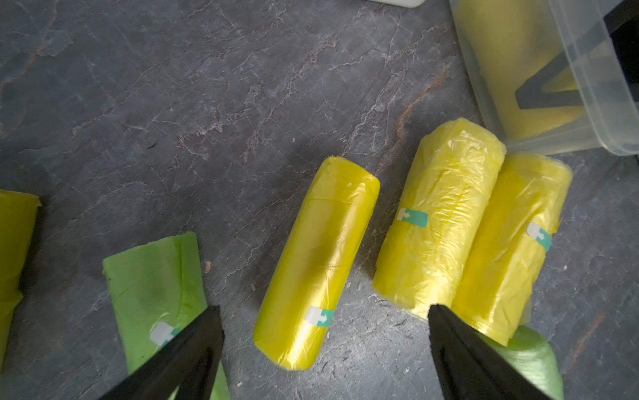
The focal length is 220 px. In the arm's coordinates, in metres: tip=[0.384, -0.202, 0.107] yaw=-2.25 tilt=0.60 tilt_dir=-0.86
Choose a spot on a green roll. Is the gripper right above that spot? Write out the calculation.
Green roll: pixel (154, 274)
Where the gripper would land: (313, 288)
Offset right in the image ≈ -0.098 m
Offset up in the image ≈ 0.010 m
Image right, in the arm's axes = (cos(yaw), sin(yaw)) = (cos(-2.25), sin(-2.25)) = (-0.628, -0.778)
Image up, in the arm's axes = (-sin(yaw), cos(yaw)) = (0.778, -0.628)
Move = offset right · image right + offset up · image up = -0.098 · (-0.628, -0.778) + 0.010 · (0.778, -0.628) = (0.069, 0.070) m
Target = tip + move = (0.384, -0.202) + (0.069, 0.070) = (0.453, -0.132) m
Distance to move = √(0.069² + 0.070²) = 0.098 m
Lined up (within 0.02 m)? 0.098 ≥ 0.02, so no
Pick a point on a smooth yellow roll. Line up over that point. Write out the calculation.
Smooth yellow roll: pixel (520, 221)
Where the gripper would land: (313, 288)
Offset right in the image ≈ 0.156 m
Offset up in the image ≈ 0.037 m
Image right, in the arm's axes = (cos(yaw), sin(yaw)) = (cos(-2.25), sin(-2.25)) = (-0.628, -0.778)
Image up, in the arm's axes = (-sin(yaw), cos(yaw)) = (0.778, -0.628)
Move = offset right · image right + offset up · image up = 0.156 · (-0.628, -0.778) + 0.037 · (0.778, -0.628) = (-0.069, -0.145) m
Target = tip + move = (0.384, -0.202) + (-0.069, -0.145) = (0.315, -0.347) m
Distance to move = √((-0.069)² + (-0.145)²) = 0.161 m
Lined up before moving (within 0.02 m)? 0.161 ≥ 0.02, so no
